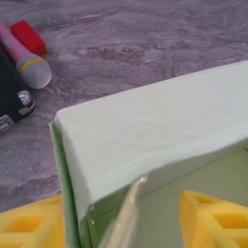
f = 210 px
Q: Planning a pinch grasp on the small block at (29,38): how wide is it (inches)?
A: Something like 1.3 in.
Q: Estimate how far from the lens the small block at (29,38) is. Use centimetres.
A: It's about 35.3 cm away.
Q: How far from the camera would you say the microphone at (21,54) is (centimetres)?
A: The camera is 32.9 cm from the microphone at (21,54).
